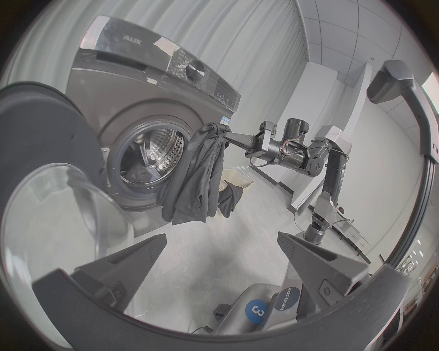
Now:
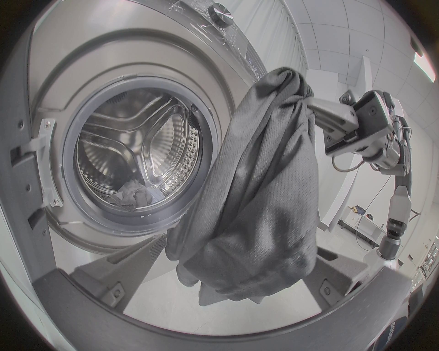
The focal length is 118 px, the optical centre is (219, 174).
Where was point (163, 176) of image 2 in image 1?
[158, 159]
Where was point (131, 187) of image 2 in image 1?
[138, 169]
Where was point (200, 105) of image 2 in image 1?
[182, 131]
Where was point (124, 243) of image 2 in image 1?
[138, 203]
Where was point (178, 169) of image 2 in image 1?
[168, 155]
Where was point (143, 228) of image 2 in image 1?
[149, 195]
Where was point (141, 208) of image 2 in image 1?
[147, 183]
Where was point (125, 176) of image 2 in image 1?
[131, 159]
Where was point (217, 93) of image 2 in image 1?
[193, 121]
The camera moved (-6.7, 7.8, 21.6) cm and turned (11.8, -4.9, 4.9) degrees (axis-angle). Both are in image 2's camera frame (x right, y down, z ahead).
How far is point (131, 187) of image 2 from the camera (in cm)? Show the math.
In image 1: (138, 169)
Lens distortion: too large to triangulate
Depth ≈ 37.0 cm
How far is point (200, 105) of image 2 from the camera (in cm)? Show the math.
In image 1: (182, 131)
Lens distortion: too large to triangulate
Depth ≈ 21.1 cm
